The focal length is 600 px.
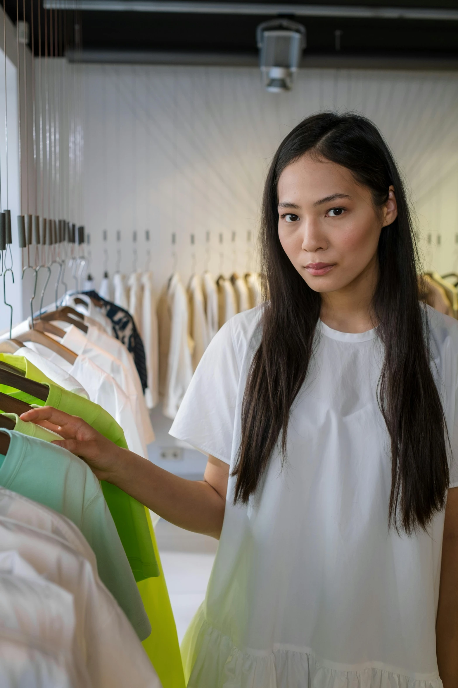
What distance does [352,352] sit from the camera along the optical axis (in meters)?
1.03

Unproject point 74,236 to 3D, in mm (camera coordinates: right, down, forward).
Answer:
(-611, -426, 2383)

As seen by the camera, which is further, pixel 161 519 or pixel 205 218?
pixel 205 218

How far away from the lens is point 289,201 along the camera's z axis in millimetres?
936

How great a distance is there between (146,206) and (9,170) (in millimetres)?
1125

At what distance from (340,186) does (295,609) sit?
0.67 metres

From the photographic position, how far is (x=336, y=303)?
1.04 meters

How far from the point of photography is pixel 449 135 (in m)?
3.44

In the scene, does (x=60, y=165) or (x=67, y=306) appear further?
(x=60, y=165)

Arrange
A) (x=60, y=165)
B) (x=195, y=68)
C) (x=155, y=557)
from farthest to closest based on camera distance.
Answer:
(x=195, y=68) > (x=60, y=165) > (x=155, y=557)

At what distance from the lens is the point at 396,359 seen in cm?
98

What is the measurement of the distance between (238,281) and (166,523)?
127 cm

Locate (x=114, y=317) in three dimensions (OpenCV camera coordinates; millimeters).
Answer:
(-461, -107, 2432)

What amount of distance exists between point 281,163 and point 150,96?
8.66ft

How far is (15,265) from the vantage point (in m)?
2.35

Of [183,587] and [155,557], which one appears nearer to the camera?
[155,557]

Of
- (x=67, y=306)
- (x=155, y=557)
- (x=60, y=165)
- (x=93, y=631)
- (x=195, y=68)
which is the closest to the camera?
(x=93, y=631)

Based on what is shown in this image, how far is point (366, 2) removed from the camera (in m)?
2.58

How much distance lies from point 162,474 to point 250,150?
2.80m

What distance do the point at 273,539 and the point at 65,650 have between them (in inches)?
21.9

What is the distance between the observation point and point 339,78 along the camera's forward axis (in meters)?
3.36

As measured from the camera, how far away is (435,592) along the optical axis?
0.98 m

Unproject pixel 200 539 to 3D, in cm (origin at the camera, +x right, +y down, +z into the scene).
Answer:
(-13, 91, 281)
